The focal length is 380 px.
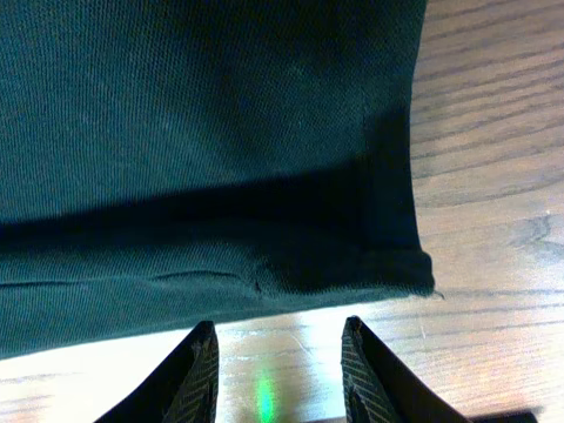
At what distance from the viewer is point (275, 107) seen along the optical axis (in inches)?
4.56

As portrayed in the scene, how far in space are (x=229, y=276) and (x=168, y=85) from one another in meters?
0.069

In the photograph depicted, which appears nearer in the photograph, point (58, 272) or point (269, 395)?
point (58, 272)

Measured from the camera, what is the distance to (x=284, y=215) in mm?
138

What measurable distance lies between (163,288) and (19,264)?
0.169ft

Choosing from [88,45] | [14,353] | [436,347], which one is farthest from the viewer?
[436,347]

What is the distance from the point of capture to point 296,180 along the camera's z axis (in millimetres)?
132

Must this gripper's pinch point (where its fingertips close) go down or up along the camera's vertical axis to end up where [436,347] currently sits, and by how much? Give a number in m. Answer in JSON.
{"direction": "down", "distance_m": 0.043}

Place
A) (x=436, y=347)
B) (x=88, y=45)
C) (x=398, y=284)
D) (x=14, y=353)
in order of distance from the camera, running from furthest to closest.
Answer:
1. (x=436, y=347)
2. (x=14, y=353)
3. (x=398, y=284)
4. (x=88, y=45)

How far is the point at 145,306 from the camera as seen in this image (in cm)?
15.9

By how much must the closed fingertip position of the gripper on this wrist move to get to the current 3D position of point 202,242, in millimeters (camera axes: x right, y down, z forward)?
(-26, -24, 38)

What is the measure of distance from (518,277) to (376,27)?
0.145 metres

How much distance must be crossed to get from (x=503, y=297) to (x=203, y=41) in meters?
0.184

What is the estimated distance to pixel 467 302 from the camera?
19.2cm

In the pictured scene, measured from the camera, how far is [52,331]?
16.4 cm

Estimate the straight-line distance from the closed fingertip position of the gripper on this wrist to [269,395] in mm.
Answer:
162

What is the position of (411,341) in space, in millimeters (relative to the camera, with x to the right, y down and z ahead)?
(71, 71, 210)

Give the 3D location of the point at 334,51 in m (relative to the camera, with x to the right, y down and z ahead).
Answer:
(0.015, -0.045, 0.106)

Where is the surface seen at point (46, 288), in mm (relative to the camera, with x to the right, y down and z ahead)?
(-92, 30, 147)

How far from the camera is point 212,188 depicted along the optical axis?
132 mm

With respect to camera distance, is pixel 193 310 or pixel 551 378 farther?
pixel 551 378

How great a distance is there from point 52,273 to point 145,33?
9.1 centimetres

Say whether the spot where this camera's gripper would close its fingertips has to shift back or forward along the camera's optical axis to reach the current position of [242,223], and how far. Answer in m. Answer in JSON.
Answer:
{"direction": "forward", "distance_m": 0.041}

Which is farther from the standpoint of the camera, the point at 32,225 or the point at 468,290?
the point at 468,290

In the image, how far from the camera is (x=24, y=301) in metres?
0.151

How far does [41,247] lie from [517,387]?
29.3 centimetres

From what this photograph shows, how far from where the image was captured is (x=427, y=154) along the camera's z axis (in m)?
0.135
